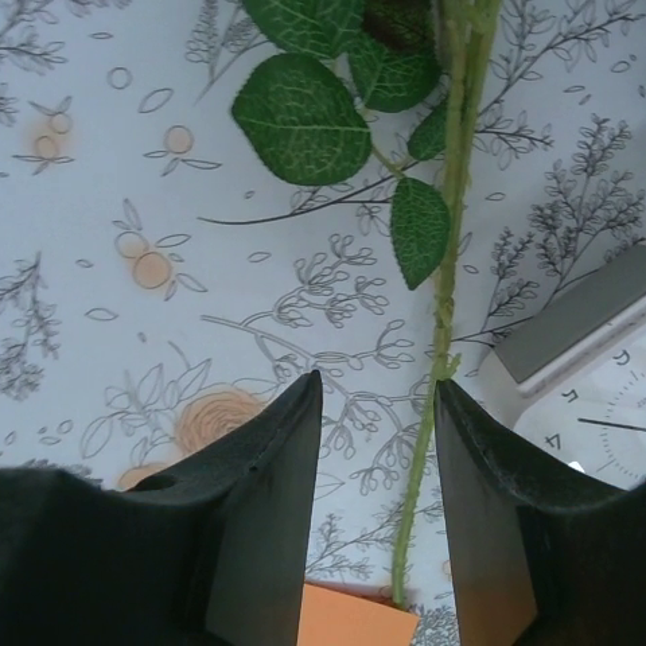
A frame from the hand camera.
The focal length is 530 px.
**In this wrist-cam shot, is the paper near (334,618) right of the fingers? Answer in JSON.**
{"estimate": false}

